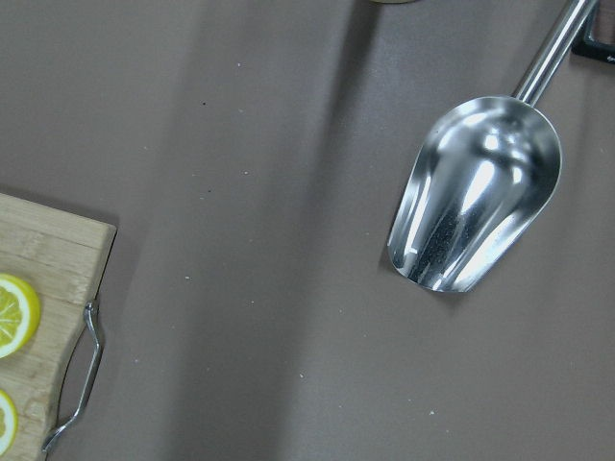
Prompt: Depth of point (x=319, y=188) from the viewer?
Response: 14.1 inches

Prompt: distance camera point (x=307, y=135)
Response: 14.3 inches

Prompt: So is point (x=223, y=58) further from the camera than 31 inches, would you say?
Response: no

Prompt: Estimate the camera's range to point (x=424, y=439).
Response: 13.3 inches

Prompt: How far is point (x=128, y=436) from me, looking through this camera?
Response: 13.6 inches

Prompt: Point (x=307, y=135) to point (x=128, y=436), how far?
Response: 10.9 inches

